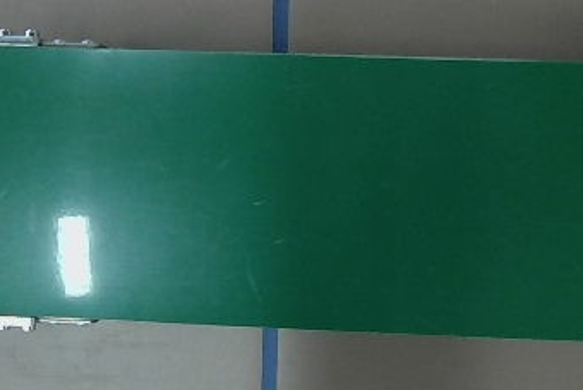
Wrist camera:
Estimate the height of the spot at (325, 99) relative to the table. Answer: It's 0.075 m up.
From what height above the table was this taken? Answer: The camera is at 0.505 m.
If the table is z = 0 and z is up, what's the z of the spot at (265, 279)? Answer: Its height is 0.074 m.
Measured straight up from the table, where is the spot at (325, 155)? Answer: It's 0.074 m up.
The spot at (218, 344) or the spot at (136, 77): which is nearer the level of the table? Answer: It's the spot at (218, 344).
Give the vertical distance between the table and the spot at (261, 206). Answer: It's 0.074 m up.
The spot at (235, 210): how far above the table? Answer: Its height is 0.074 m.
